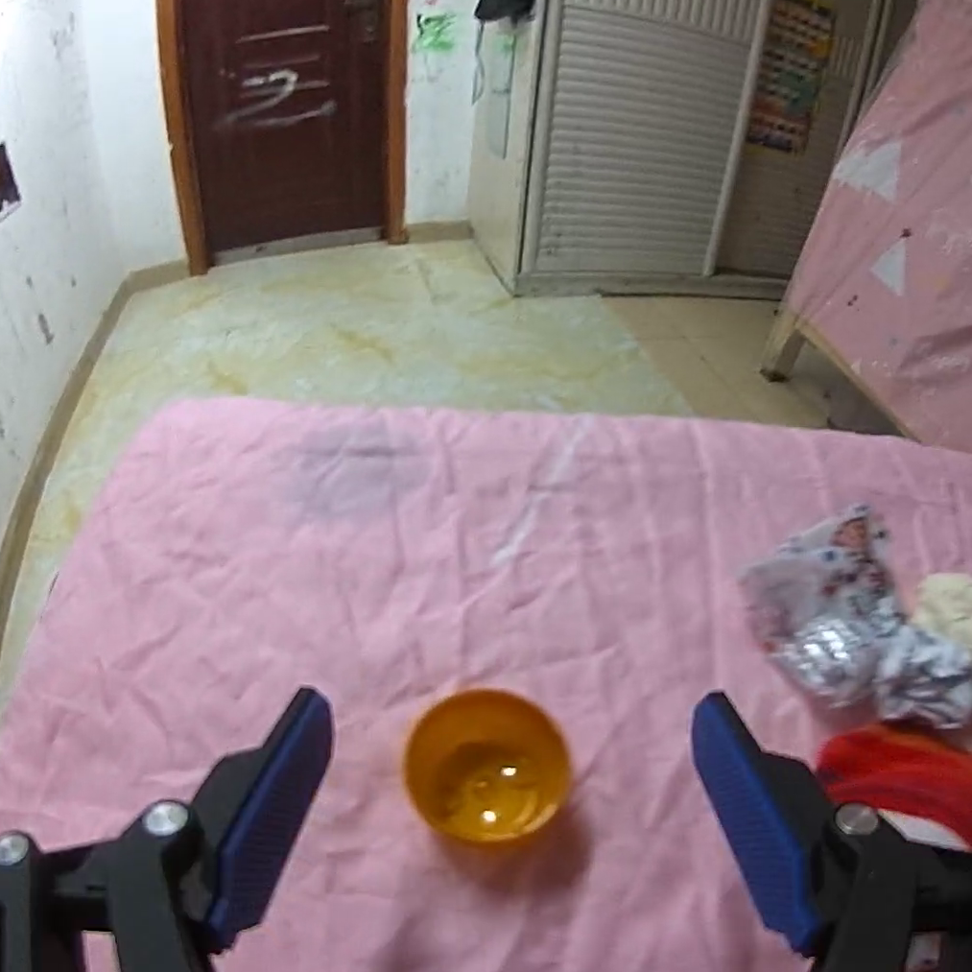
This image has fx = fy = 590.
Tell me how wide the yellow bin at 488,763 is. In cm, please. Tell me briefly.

That'd be about 4.1 cm.

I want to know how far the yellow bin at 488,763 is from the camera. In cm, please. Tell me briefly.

The yellow bin at 488,763 sits about 15.7 cm away.

